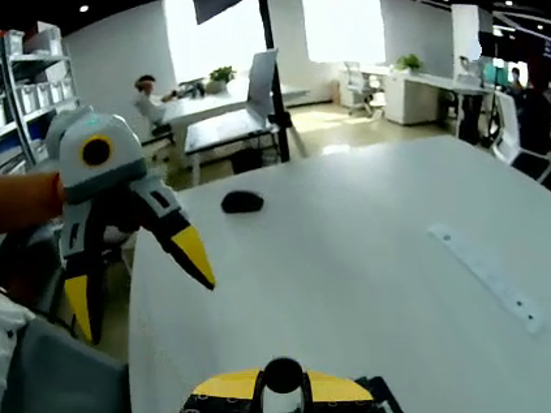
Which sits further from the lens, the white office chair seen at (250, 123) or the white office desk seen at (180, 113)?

white office desk

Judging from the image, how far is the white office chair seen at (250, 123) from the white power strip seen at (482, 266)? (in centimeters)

76.4

